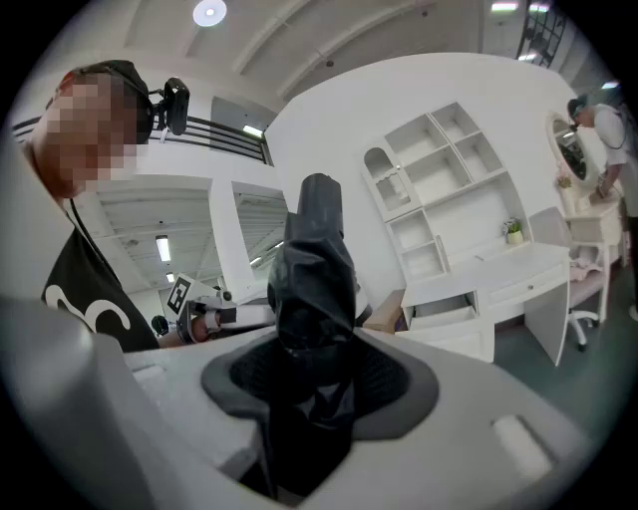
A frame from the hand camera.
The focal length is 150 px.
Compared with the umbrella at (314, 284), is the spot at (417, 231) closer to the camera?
no
